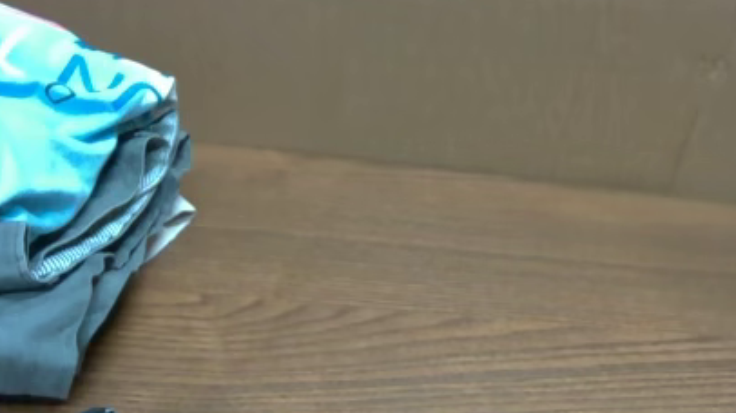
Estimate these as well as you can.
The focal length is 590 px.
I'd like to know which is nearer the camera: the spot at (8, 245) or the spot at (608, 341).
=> The spot at (8, 245)
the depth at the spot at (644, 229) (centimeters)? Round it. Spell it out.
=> Fifty-six centimetres
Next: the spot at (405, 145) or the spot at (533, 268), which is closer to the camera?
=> The spot at (533, 268)
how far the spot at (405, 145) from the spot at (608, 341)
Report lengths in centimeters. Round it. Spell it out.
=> Thirty-one centimetres
